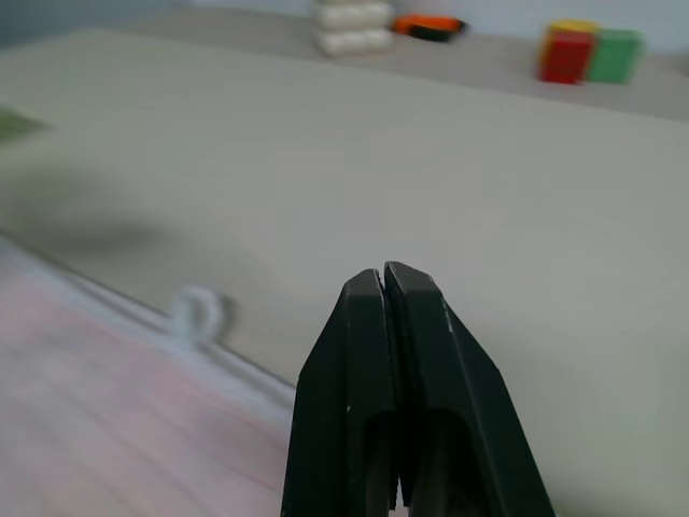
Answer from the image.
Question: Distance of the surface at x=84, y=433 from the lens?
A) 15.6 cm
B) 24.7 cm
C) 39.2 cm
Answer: A

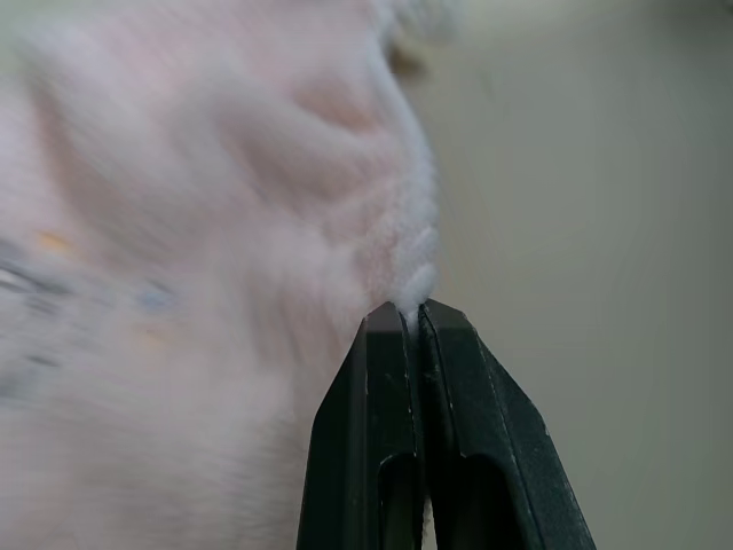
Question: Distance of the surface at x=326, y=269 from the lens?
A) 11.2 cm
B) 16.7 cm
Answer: A

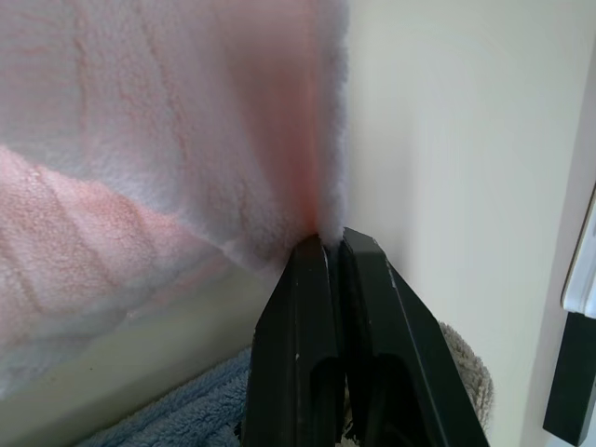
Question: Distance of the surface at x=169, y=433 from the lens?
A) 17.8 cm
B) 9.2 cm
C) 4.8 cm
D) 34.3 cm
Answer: B

